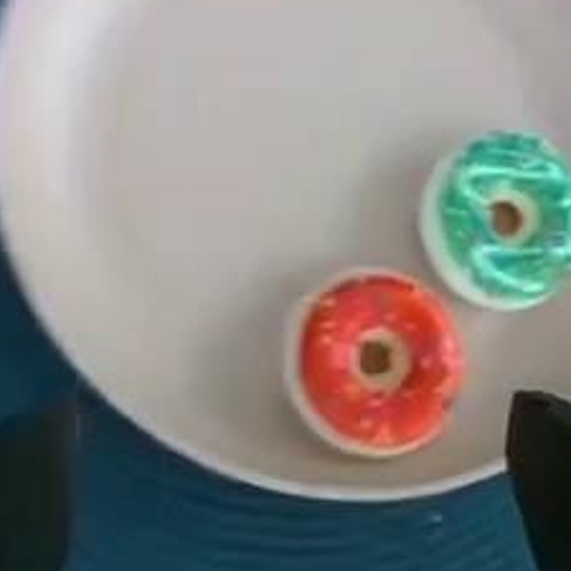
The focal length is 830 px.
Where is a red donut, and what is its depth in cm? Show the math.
Location: (376, 356)
Opposite edges: (375, 272), (375, 455)
Span in pixels = 455 - 272 = 183 px
Physical span ≈ 4.8 cm
Distance = focal length × physical span / span in pixels = 830 × 4.8 / 183 = 21.8 cm
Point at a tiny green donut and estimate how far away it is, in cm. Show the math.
Location: (506, 204)
Opposite edges: (467, 145), (543, 297)
Span in pixels = √((543 - 467)² + (297 - 145)²) = 170 px
Physical span ≈ 4.6 cm
Distance = focal length × physical span / span in pixels = 830 × 4.6 / 170 = 22.5 cm
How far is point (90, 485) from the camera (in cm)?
22.5
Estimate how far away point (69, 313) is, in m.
0.209
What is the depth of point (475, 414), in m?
0.229
